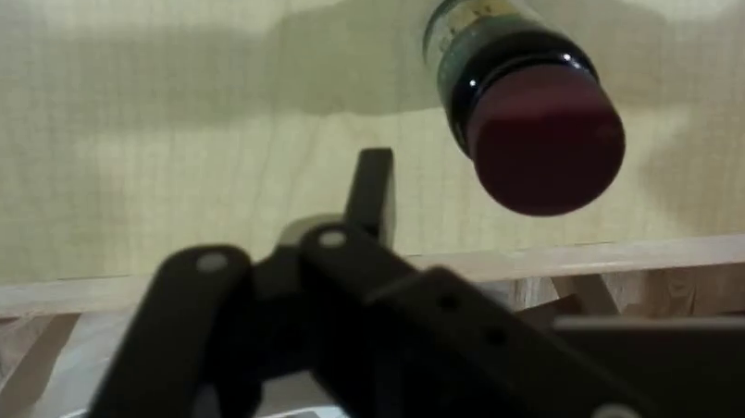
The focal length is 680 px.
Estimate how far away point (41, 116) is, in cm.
24.8
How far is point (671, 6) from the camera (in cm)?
27.0
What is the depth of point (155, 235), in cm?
27.3
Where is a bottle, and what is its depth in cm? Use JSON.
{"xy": [529, 108], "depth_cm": 17.4}
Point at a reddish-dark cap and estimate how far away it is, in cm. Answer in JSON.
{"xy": [546, 141], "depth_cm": 17.6}
